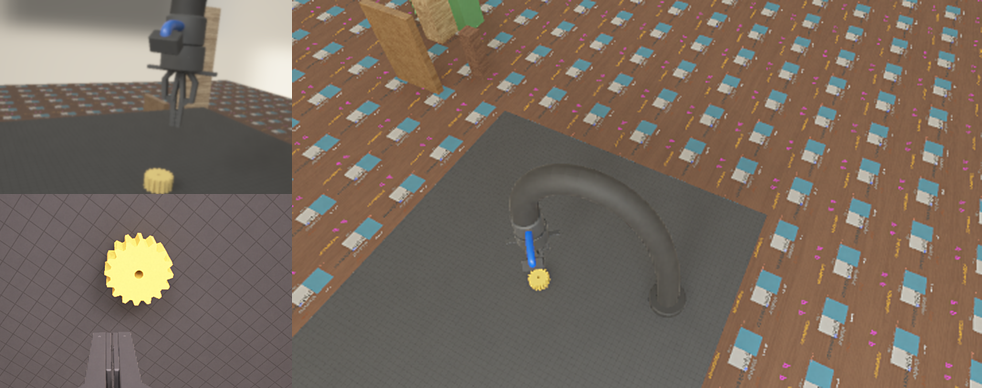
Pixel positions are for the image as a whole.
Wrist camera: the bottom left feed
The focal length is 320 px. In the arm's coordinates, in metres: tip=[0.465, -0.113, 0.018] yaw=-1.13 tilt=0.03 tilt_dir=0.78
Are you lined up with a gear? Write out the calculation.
Gear: at (134, 262)
Where the gripper would land: (112, 273)
Offset right in the picture ≈ 0.016 m
Offset up in the picture ≈ 0.008 m
Picture right, in the arm's axes = (cos(yaw), sin(yaw)) = (cos(-1.13), sin(-1.13)) = (0.427, -0.904)
Picture up, in the arm's axes = (-sin(yaw), cos(yaw)) = (0.904, 0.427)
Move = offset right × picture right + offset up × picture up = 0.016 × (0.427, -0.904) + 0.008 × (0.904, 0.427) = (0.014, -0.011) m
Goal = tip + move = (0.465, -0.113) + (0.014, -0.011) = (0.479, -0.124) m
Distance to move = √(0.014² + (-0.011)²) = 0.018 m
Lined up (within 0.02 m)? 0.018 < 0.02, so yes
